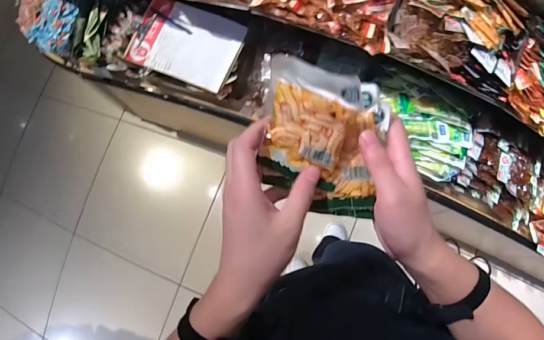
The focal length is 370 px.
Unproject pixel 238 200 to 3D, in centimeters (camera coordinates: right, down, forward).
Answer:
(-2.8, 2.4, 29.4)

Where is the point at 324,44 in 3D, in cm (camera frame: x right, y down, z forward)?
(14.6, -34.4, 94.5)

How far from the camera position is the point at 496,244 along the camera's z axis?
1.457 m

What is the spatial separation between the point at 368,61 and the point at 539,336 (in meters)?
0.767

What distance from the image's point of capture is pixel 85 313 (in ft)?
4.798

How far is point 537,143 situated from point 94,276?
71.17 inches

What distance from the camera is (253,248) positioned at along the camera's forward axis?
11.34 inches

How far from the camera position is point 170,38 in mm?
918

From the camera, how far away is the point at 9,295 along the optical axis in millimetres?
1416

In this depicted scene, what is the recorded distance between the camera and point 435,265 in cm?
29.0

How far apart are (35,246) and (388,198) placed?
1.767 metres

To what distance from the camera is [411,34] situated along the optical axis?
704 mm

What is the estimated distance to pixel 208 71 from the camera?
3.067 feet

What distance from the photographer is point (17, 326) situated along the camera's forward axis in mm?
1402

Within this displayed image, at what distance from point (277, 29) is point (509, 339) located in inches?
34.06

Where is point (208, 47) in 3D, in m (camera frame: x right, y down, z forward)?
(-0.163, -0.332, 0.929)
